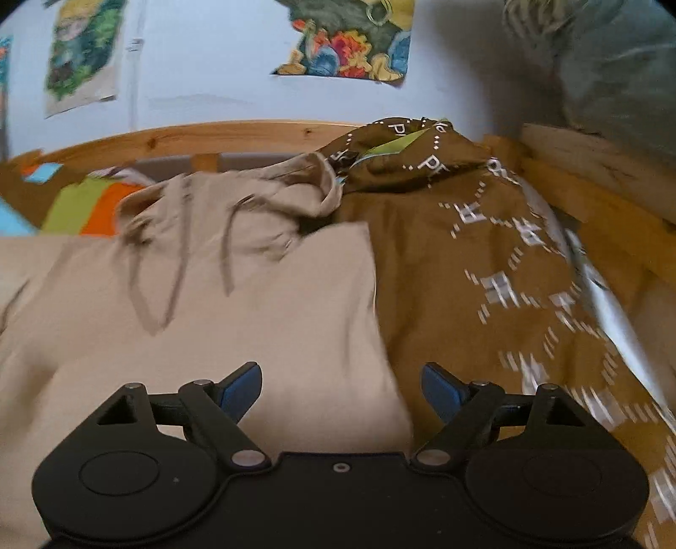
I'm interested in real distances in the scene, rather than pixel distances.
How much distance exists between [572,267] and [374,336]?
21.7 centimetres

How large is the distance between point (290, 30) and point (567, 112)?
47.1cm

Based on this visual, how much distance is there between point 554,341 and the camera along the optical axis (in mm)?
212

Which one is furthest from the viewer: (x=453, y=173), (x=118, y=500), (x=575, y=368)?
(x=453, y=173)

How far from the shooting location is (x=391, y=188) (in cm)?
38.1

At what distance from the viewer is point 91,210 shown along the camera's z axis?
37.6 centimetres

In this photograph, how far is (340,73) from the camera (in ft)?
1.505

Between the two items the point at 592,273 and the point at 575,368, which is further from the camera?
the point at 592,273

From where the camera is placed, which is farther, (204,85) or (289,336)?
(204,85)

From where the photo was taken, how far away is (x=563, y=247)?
11.73 inches

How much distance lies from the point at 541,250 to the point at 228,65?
1.885 ft

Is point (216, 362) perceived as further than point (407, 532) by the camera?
Yes

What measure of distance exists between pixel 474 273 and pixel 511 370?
10.6 centimetres

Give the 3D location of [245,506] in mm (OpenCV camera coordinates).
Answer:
(-16, 36, 42)

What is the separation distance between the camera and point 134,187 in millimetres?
427

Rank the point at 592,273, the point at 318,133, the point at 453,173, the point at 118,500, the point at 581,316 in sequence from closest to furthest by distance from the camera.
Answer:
the point at 118,500 → the point at 581,316 → the point at 592,273 → the point at 453,173 → the point at 318,133

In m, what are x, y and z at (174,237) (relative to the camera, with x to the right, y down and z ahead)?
(-0.195, -0.063, 0.325)

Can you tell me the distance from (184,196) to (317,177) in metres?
0.165

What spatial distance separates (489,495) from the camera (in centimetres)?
4.2

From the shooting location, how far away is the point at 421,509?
0.139 feet

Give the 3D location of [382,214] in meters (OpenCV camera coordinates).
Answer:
(0.046, -0.089, 0.356)

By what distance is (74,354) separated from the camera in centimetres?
22.8

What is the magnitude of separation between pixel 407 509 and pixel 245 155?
0.541m
